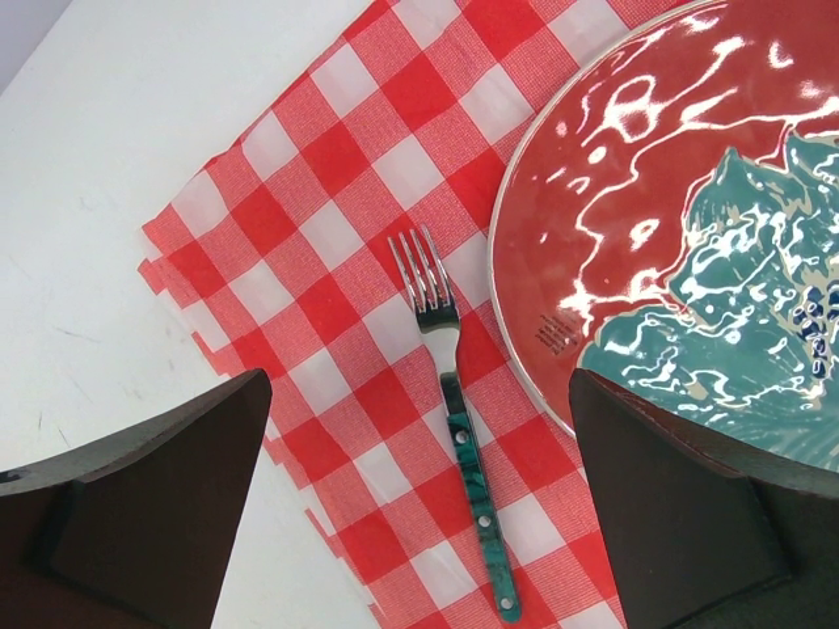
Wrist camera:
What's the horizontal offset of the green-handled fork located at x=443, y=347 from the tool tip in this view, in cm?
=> right: 1.3 cm
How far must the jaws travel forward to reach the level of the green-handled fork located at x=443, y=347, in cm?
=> 8.3 cm
